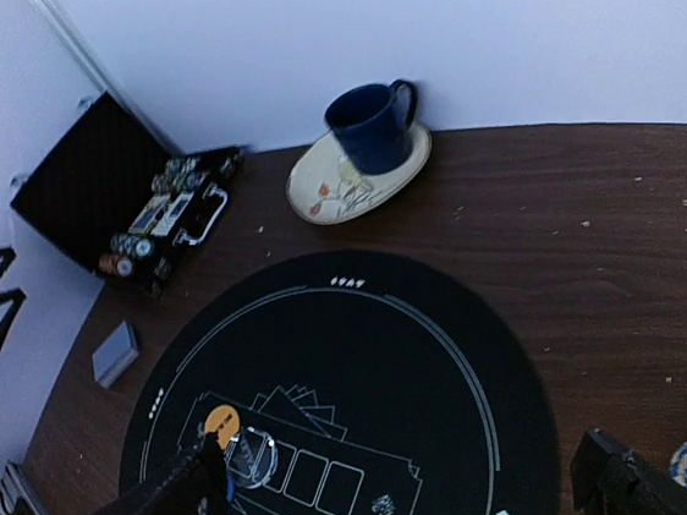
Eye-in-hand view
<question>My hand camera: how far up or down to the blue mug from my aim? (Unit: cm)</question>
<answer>up 0.7</answer>
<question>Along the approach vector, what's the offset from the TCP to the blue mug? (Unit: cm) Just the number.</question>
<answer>40.8</answer>
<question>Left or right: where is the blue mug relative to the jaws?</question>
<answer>left</answer>
